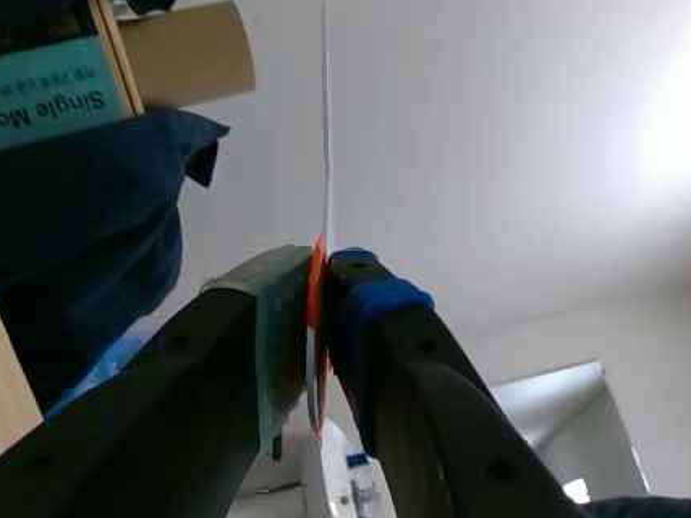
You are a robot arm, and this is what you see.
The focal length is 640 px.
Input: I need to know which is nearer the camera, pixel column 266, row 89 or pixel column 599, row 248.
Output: pixel column 266, row 89
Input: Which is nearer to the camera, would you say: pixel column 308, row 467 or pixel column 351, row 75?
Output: pixel column 351, row 75
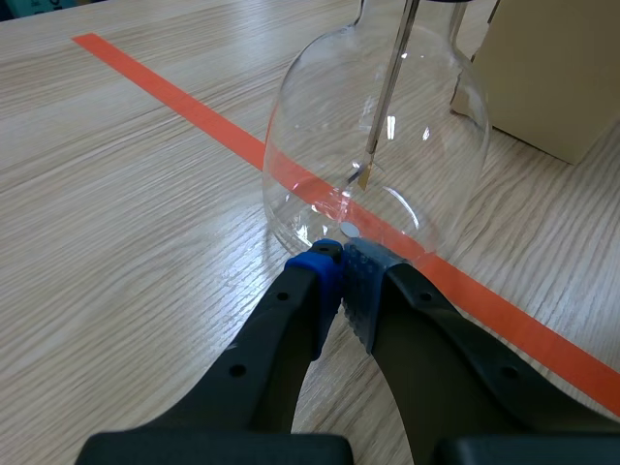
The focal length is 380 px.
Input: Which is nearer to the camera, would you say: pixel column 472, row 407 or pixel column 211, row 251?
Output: pixel column 472, row 407
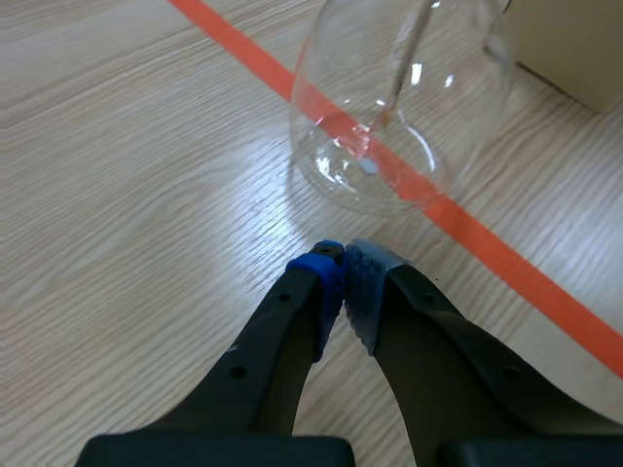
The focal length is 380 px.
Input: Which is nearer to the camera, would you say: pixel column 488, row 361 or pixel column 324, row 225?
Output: pixel column 488, row 361
